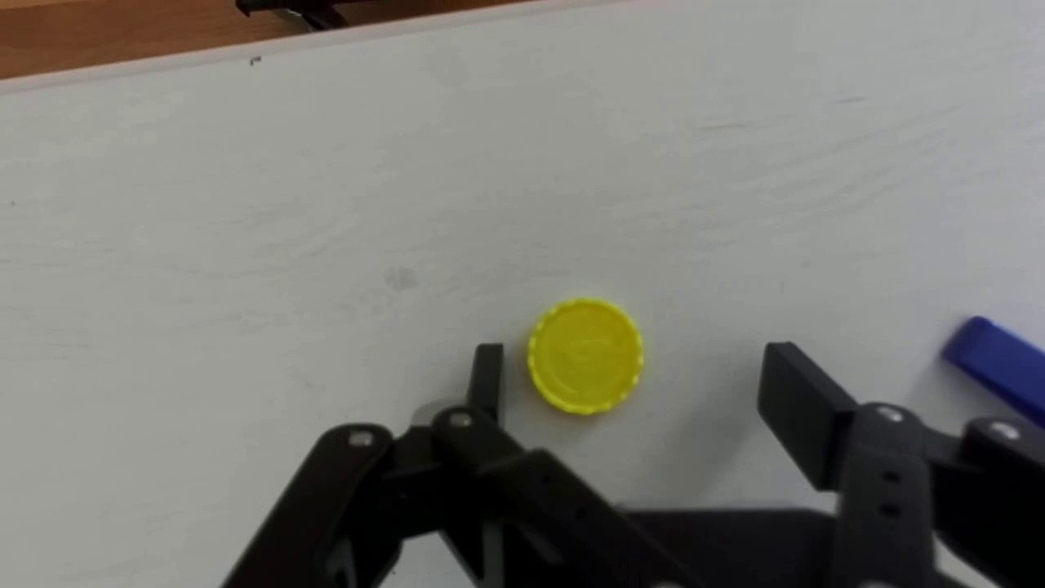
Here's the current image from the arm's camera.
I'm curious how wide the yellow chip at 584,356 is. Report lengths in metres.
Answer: 0.032 m
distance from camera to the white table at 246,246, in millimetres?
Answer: 163 mm
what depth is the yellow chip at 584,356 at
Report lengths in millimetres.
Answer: 164 mm
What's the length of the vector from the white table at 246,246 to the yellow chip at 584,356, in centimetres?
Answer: 9.7 cm
